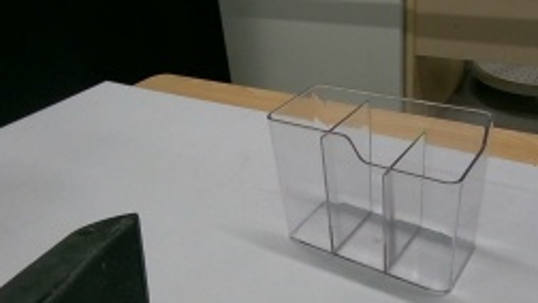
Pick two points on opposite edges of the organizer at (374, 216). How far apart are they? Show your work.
True span ~ 11.0 cm
Edges: (358, 262), (384, 97)
Span in pixels = sqrt((384 - 358)**2 + (262 - 97)**2) = 167 px
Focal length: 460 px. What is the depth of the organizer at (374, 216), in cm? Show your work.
Depth = focal length * true span / span in pixels = 460 * 11.0 / 167 = 30.3 cm
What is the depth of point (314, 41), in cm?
166.2
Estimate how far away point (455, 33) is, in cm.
141.8
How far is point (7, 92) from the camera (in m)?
1.15
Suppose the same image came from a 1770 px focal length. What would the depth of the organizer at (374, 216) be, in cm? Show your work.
Depth = focal length * true span / span in pixels = 1770 * 11.0 / 167 = 116.6 cm
